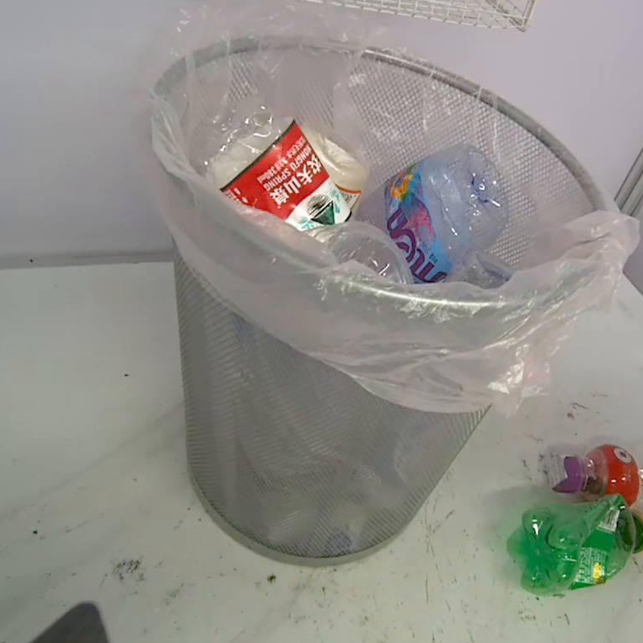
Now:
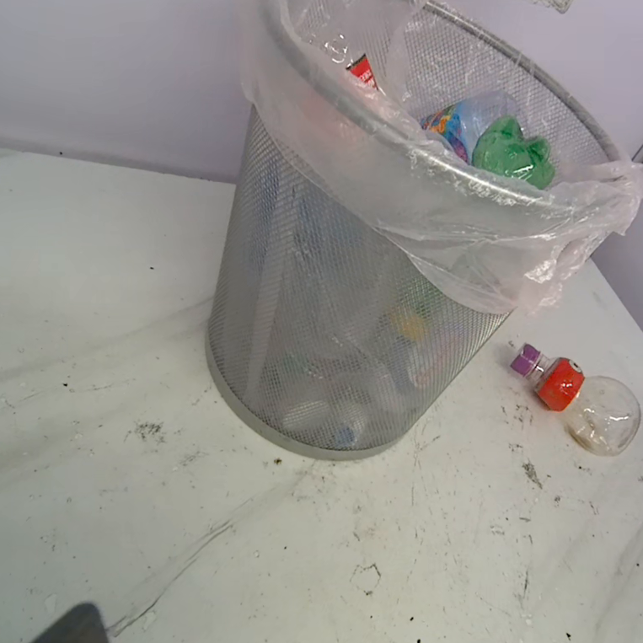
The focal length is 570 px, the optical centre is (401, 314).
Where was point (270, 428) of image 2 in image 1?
[258, 543]
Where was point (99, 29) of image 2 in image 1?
[42, 134]
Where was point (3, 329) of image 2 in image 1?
out of view
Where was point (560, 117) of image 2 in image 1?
[533, 153]
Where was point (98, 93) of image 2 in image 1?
[55, 196]
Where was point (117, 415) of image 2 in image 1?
[92, 557]
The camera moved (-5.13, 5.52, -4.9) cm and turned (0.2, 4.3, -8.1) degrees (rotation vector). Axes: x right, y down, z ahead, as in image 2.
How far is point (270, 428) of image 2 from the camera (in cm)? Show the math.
In image 1: (258, 543)
Lens distortion: small, but non-square pixels can throw off triangulation
Depth ~ 45.7 cm
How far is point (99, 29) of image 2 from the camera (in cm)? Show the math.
In image 1: (42, 134)
Lens distortion: small, but non-square pixels can throw off triangulation
Depth ~ 54.0 cm
